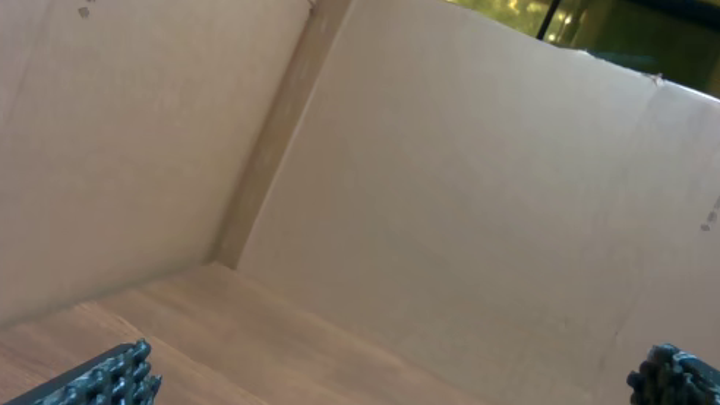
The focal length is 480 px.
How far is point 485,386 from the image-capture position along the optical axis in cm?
101.4

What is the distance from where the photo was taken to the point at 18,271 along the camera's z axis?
655 mm

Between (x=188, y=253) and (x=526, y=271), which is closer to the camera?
(x=526, y=271)

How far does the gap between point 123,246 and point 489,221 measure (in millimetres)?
708

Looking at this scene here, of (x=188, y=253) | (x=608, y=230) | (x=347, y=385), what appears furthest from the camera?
(x=188, y=253)

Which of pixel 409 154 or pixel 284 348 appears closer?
pixel 284 348

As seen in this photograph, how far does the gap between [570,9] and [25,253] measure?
281.6 cm

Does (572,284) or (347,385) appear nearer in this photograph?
(347,385)

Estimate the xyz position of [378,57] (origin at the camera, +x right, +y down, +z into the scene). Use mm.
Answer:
(42, -324, 1065)

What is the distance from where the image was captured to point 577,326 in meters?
0.965

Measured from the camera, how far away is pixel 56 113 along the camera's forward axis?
61.2 cm

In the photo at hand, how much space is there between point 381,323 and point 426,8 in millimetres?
706

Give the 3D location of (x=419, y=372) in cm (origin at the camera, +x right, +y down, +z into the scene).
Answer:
(12.9, 36.8, 102.4)

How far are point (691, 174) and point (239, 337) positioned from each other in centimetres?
92.2

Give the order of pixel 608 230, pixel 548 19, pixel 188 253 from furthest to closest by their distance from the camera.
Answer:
pixel 548 19, pixel 188 253, pixel 608 230

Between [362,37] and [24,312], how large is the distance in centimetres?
81.5

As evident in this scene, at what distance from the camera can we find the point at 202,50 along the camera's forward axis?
2.719ft

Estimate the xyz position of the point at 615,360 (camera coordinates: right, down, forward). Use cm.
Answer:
(52.4, 32.4, 94.8)

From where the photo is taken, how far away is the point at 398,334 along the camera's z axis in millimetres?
1056

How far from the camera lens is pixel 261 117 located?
1.128 meters

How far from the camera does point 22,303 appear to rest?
68.2 cm

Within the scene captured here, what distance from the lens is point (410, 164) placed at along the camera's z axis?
3.430 ft

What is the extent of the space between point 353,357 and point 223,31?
2.203 feet
